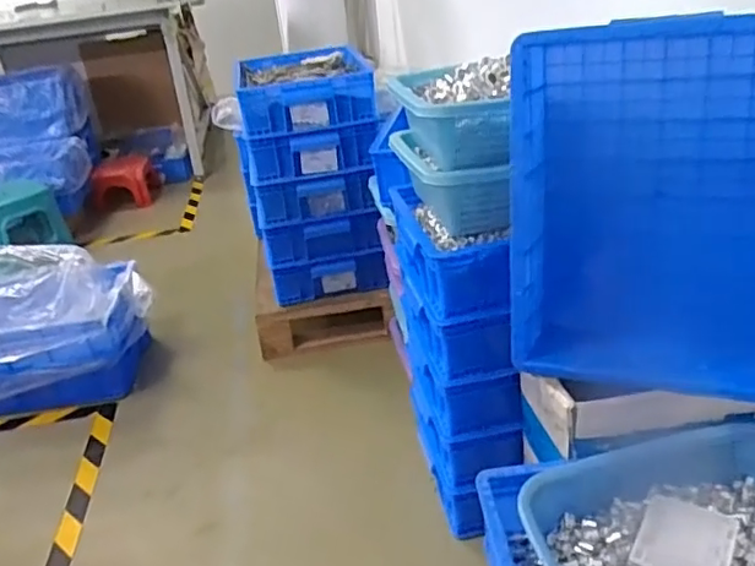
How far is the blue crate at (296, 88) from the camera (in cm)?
165.5
